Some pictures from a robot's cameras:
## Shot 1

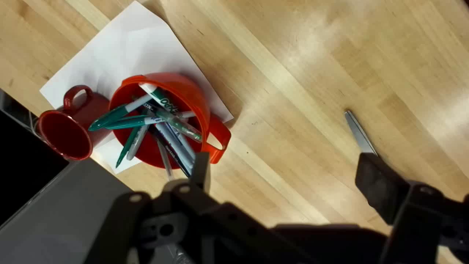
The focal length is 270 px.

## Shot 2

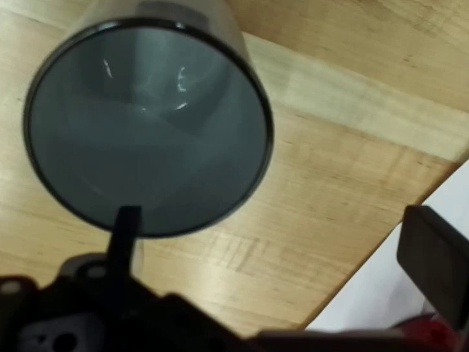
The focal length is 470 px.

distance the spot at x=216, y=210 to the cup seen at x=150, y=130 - 3.4 cm
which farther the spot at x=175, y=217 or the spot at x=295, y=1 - the spot at x=295, y=1
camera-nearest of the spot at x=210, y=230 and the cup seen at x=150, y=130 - the cup seen at x=150, y=130
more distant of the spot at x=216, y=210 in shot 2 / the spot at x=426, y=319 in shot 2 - the spot at x=426, y=319 in shot 2
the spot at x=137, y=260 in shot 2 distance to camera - 13.3 cm
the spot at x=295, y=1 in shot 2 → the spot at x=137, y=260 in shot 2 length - 14.7 cm
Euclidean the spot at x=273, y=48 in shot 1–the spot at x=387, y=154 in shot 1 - 22.5 cm
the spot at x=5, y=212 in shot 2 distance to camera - 25.2 cm
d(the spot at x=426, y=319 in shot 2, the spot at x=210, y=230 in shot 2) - 14.9 cm
